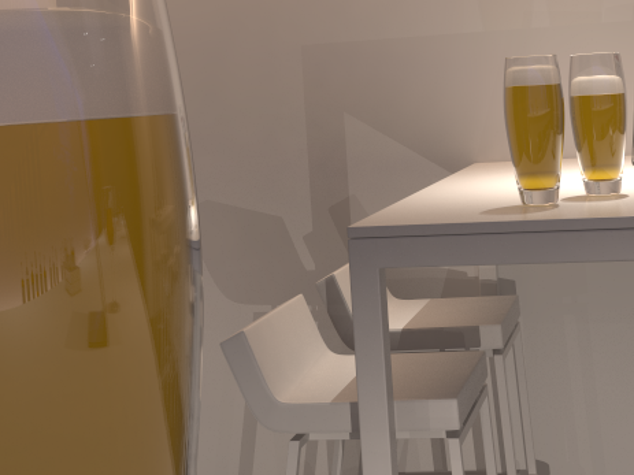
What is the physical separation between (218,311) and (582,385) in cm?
108

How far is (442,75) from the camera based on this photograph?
3402 mm

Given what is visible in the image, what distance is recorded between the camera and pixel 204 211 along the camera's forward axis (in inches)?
143

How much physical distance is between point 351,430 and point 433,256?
1.53ft

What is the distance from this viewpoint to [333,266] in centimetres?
356

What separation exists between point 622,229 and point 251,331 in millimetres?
773

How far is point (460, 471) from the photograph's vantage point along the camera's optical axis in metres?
2.22

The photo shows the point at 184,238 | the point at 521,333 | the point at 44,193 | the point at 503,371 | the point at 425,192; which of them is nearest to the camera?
the point at 44,193

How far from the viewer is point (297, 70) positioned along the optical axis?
11.5ft

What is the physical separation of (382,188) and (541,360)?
0.66 m

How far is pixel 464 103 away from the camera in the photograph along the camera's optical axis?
3.40 meters

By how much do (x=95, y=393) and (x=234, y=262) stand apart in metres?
3.30

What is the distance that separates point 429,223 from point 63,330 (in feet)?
5.32

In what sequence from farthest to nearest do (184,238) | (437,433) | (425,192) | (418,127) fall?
(418,127) → (425,192) → (437,433) → (184,238)

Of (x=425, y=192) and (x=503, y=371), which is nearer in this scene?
(x=425, y=192)

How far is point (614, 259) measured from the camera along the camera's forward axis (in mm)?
1871

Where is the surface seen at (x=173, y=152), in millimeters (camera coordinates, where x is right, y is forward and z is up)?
(-43, 367, 26)

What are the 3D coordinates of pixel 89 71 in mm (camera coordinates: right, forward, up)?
(-64, 342, 47)

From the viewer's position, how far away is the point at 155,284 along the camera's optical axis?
358mm

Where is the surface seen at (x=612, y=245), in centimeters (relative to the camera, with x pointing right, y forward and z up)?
(46, 187, -1)

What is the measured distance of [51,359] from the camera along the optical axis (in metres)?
0.34

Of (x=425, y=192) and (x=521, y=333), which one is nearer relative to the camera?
(x=425, y=192)

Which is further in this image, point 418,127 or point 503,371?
point 418,127
